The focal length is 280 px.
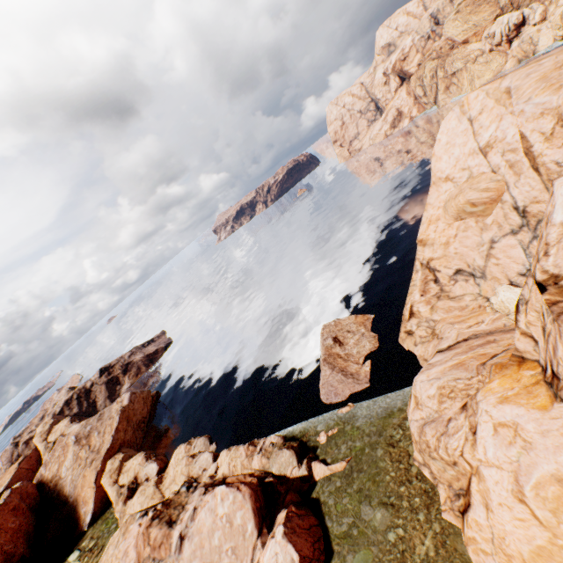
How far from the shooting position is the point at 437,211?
29594 mm

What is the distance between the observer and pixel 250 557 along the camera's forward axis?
2041 cm

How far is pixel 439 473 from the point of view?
18234 millimetres

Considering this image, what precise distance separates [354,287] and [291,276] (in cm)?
2498

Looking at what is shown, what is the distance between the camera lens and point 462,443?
15.8 m

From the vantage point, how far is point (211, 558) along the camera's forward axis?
2106cm

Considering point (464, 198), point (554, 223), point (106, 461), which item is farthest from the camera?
point (106, 461)

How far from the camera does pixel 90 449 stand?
54.5 meters

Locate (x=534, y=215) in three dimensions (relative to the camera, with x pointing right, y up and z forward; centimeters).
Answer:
(1802, 473, 2006)

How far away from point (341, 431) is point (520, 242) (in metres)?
23.2

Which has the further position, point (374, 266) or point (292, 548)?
point (374, 266)

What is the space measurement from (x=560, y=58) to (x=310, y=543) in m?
35.3

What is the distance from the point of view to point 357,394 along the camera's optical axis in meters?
32.5

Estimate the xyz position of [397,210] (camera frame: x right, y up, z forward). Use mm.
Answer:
(25992, 15911, 63250)

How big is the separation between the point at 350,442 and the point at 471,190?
25.1m

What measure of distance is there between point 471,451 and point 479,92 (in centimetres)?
2649

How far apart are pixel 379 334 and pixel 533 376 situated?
23.4m

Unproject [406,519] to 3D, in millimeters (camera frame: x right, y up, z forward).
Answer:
(8085, -15348, 18156)

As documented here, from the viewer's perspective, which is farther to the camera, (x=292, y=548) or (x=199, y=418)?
(x=199, y=418)

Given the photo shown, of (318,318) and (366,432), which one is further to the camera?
(318,318)

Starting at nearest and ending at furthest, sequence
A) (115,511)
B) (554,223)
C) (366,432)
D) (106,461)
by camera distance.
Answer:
1. (554,223)
2. (366,432)
3. (115,511)
4. (106,461)

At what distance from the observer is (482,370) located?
58.4ft

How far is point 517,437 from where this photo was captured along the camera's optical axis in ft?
42.6
